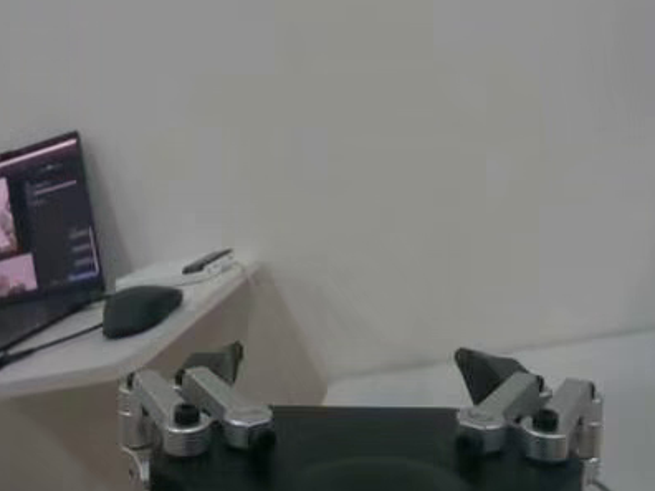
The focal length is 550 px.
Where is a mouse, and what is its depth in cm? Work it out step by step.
Position in the image: (141, 305)
Endpoints: (102, 320), (181, 294)
Span in pixels = sqrt((181 - 102)^2 + (320 - 294)^2) = 83 px
Actual span: about 8.7 cm
Distance = focal length * actual span / span in pixels = 550 * 8.7 / 83 = 57.7 cm
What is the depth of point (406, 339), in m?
0.78
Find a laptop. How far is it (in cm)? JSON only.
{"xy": [14, 271], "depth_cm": 88.6}
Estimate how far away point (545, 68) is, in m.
0.68
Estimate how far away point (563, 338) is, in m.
0.73
